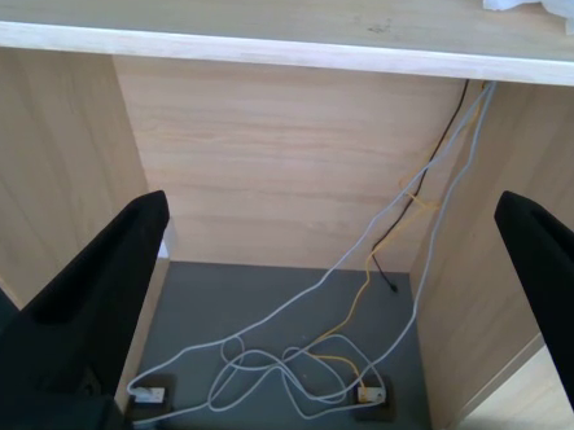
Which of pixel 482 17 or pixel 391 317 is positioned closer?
pixel 482 17

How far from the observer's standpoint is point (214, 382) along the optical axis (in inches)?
46.19

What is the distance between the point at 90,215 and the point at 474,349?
826 mm

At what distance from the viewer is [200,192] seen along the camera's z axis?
1179 mm

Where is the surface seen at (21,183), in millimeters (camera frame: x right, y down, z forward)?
(-379, -45, 638)

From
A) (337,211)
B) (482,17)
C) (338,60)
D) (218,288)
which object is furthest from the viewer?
(218,288)

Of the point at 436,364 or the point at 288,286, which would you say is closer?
the point at 436,364

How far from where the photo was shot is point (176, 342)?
1242 mm

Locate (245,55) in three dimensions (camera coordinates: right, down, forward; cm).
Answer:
(-2.6, -10.2, 28.0)

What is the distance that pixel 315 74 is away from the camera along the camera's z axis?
910mm

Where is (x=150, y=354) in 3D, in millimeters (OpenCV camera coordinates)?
(-377, 391, 1222)

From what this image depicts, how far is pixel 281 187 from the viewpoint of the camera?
1147 mm

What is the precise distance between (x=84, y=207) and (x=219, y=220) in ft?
1.537

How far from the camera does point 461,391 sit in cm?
94.1

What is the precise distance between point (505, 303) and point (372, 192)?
460 mm

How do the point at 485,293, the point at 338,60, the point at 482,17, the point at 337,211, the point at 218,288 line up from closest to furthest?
the point at 338,60 → the point at 482,17 → the point at 485,293 → the point at 337,211 → the point at 218,288

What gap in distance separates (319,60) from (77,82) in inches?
25.76

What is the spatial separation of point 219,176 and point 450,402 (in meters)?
0.791

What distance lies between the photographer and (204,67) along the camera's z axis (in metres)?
0.919

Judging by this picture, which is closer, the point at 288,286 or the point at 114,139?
the point at 114,139

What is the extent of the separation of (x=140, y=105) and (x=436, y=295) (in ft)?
2.851

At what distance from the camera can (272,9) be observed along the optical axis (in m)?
0.331

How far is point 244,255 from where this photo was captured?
1.377 meters
